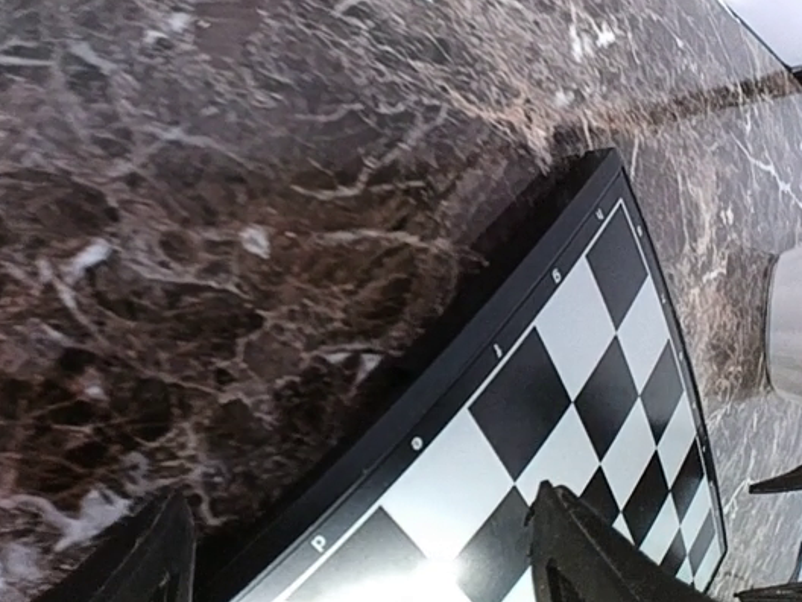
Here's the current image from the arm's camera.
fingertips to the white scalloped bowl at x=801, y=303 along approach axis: 174 mm
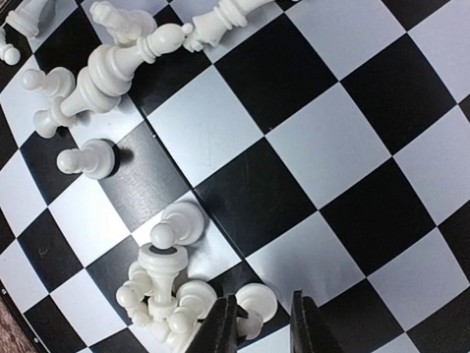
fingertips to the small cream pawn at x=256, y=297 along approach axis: 14 mm
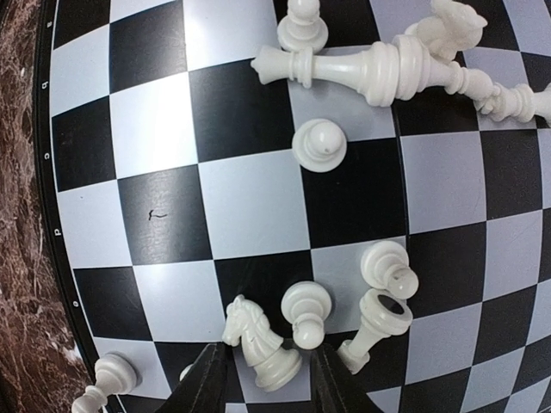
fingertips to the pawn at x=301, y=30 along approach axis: 27 mm
